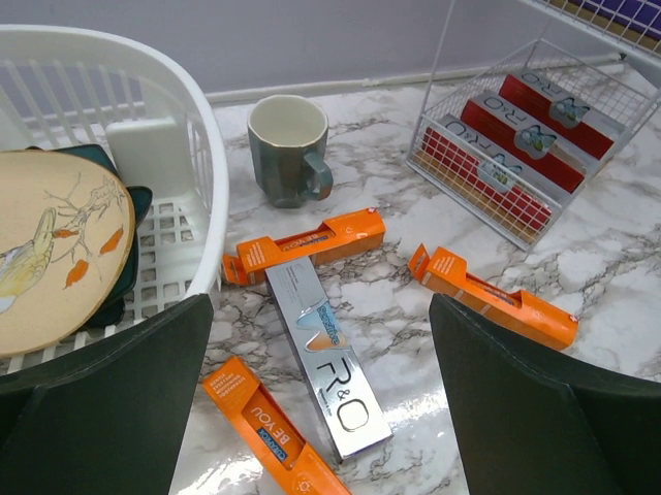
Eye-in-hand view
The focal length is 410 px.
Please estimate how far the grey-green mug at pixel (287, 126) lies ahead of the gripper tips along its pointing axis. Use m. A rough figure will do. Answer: Estimated 0.31 m.
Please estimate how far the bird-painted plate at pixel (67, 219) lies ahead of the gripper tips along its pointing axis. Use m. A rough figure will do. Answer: Estimated 0.18 m.
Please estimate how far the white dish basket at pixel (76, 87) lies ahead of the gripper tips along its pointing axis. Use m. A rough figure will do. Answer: Estimated 0.32 m.
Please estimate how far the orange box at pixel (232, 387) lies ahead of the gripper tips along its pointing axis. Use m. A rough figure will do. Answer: Estimated 0.05 m.
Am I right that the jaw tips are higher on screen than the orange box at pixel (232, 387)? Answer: Yes.
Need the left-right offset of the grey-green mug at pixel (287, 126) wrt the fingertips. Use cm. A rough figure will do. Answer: 4 cm left, approximately.
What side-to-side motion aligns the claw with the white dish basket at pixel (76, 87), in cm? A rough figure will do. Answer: Around 26 cm left.
